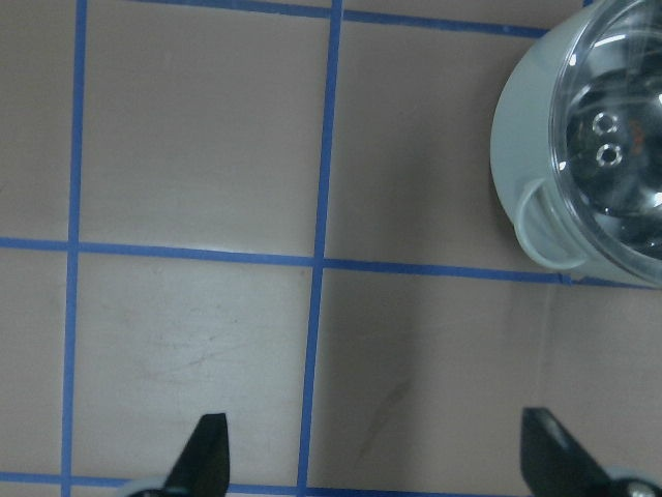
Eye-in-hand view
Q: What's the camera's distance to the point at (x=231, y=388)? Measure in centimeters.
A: 48.1 cm
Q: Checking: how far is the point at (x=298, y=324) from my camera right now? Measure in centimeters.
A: 47.8 cm
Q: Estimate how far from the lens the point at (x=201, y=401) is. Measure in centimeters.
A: 48.1 cm
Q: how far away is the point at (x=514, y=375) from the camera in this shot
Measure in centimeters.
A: 49.2 cm
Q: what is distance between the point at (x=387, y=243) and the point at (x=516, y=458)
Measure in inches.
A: 10.4 in
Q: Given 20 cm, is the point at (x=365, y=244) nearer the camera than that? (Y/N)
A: N
